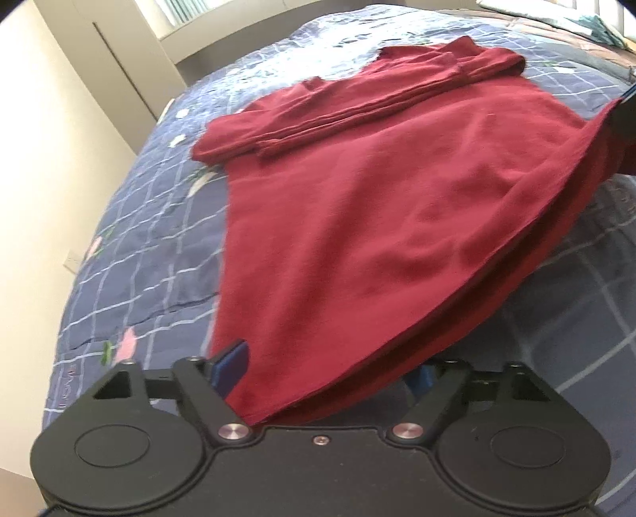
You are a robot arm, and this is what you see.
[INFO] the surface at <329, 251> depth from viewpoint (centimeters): 20.7
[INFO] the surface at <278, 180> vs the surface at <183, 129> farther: surface at <183, 129>
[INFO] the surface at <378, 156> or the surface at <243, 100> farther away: surface at <243, 100>
